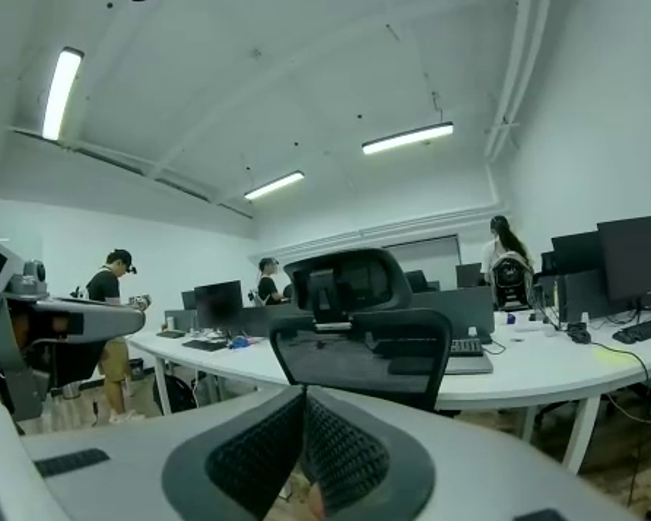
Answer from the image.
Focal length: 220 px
Query: Which is farther away in this picture, the office chair at <368, 327> or point <316, 177>?
Result: point <316, 177>
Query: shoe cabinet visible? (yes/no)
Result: no
